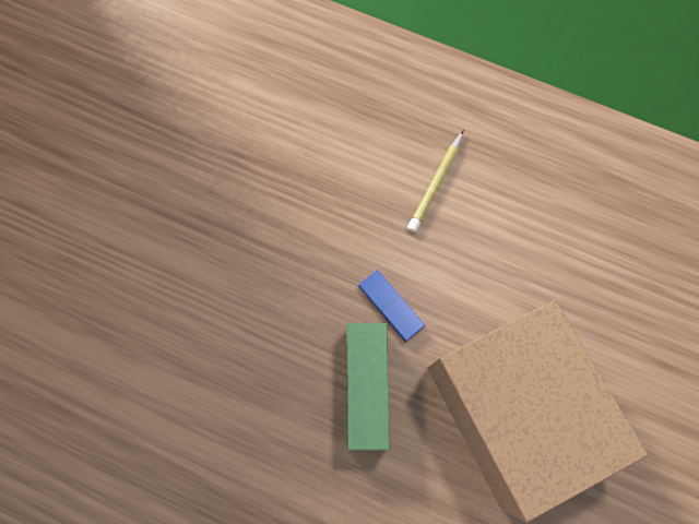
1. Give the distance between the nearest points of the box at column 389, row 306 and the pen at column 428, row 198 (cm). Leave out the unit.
4.6
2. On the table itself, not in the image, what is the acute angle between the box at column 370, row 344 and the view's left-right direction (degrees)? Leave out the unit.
90
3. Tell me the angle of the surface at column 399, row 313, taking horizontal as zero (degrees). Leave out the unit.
0
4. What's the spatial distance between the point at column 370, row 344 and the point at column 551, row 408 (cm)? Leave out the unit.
13.8
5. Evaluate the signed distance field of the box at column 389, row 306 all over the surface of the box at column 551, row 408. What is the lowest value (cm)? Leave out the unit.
2.7
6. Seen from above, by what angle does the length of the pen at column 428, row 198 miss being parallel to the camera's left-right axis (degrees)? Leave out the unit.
62
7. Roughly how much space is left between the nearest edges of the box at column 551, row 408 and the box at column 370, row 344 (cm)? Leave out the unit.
3.4
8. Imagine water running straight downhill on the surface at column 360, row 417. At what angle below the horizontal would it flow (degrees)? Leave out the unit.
0
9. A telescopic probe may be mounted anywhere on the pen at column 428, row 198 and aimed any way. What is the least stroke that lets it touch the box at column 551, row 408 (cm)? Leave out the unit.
10.7
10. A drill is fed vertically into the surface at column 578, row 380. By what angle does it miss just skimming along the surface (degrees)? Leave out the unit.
90
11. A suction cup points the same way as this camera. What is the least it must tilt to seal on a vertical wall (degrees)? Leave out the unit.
75
